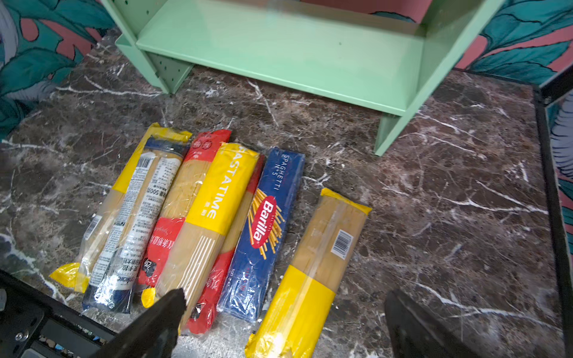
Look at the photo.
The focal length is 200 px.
> Would you say the blue Barilla pack at (x=263, y=233) or the red pack at (x=206, y=146) is farther from the camera?
red pack
> Width across the blue Barilla pack at (x=263, y=233), please. Report lengths in inches. Digits only.
2.6
